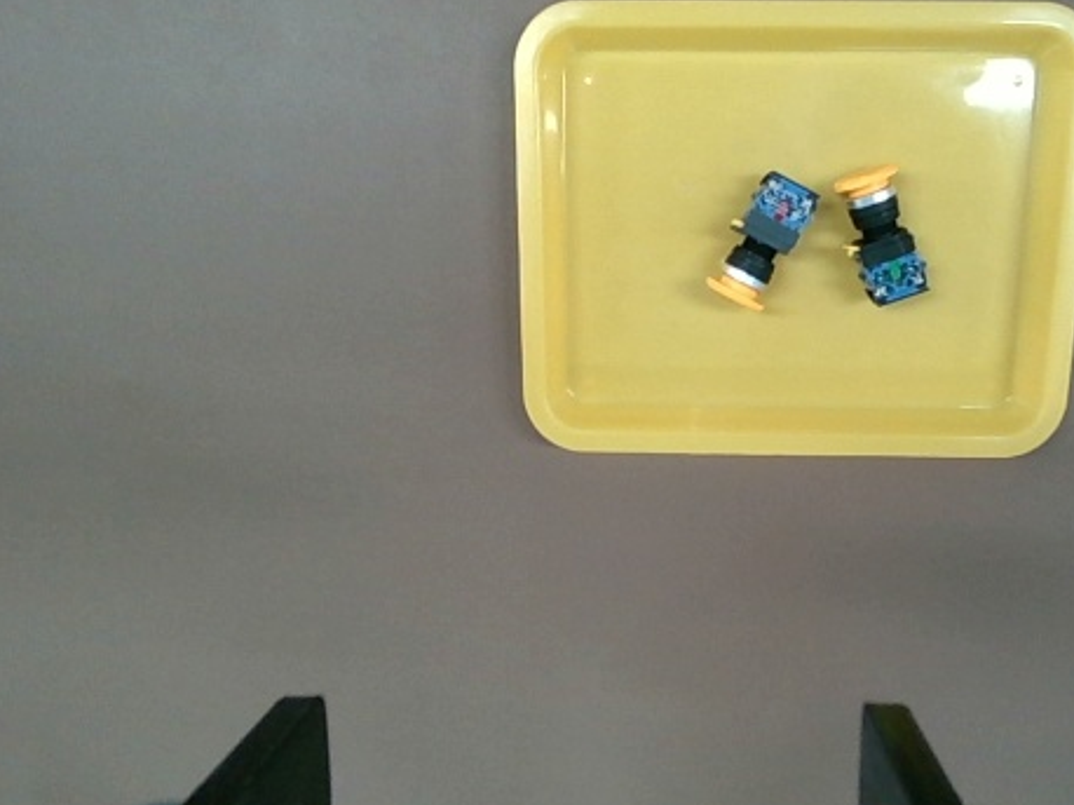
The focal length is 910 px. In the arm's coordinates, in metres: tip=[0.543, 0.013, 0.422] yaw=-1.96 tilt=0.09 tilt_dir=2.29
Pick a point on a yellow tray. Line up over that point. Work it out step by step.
Yellow tray: at (653, 106)
Where the gripper would land: (666, 354)
Error right in the image ≈ -0.007 m
Error up in the image ≈ 0.152 m
Image right, in the arm's axes = (cos(yaw), sin(yaw)) = (cos(-1.96), sin(-1.96)) = (-0.379, -0.925)
Image up, in the arm's axes = (-sin(yaw), cos(yaw)) = (0.925, -0.379)
Move = error right × image right + error up × image up = -0.007 × (-0.379, -0.925) + 0.152 × (0.925, -0.379) = (0.143, -0.051) m
Goal = tip + move = (0.543, 0.013) + (0.143, -0.051) = (0.686, -0.038) m
Length of the move = √(0.143² + (-0.051)²) = 0.152 m
Already lined up (within 0.02 m)? 0.152 ≥ 0.02, so no
